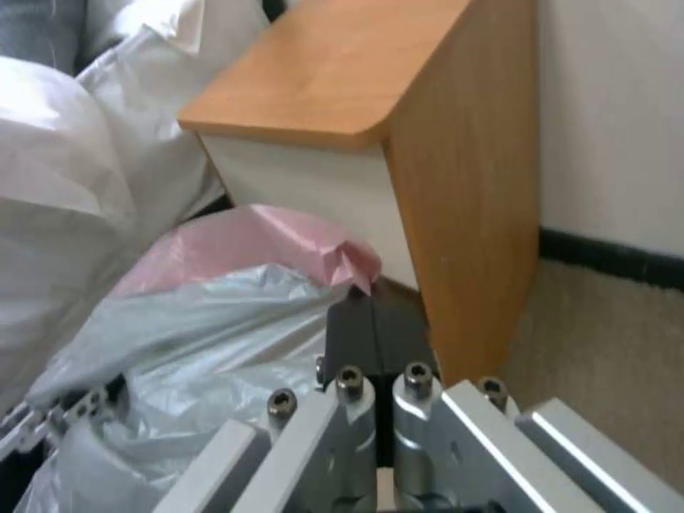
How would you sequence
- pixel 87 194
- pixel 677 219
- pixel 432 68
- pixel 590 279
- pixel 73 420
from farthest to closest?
pixel 590 279 → pixel 677 219 → pixel 87 194 → pixel 432 68 → pixel 73 420

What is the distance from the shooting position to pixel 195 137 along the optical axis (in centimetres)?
59.9

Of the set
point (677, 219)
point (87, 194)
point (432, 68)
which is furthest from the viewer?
point (677, 219)

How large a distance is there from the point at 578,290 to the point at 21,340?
84.7 centimetres

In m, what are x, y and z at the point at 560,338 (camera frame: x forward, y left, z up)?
(0.568, -0.363, -0.101)

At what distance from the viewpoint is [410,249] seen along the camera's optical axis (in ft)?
1.15

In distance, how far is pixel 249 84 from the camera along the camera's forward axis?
0.46 m

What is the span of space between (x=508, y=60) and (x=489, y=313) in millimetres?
266

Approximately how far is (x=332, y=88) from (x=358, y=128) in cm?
8.2

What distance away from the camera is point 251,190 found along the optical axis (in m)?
0.52

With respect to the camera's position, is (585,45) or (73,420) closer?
(73,420)

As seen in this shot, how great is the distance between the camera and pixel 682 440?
44.2 centimetres

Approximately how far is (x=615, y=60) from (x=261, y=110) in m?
0.44

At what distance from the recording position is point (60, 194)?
38.6 cm

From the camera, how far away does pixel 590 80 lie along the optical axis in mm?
457

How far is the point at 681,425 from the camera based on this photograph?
0.45m

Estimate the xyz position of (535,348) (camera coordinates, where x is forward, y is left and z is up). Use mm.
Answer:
(577, -326, -115)

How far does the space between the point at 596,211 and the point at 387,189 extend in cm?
44.0

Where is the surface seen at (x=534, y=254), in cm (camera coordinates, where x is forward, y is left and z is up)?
(63.7, -35.8, 0.5)

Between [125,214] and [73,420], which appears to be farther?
[125,214]

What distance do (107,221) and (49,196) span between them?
0.08 meters

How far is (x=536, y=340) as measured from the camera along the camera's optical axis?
583 mm

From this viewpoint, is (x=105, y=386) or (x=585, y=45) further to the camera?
(x=585, y=45)
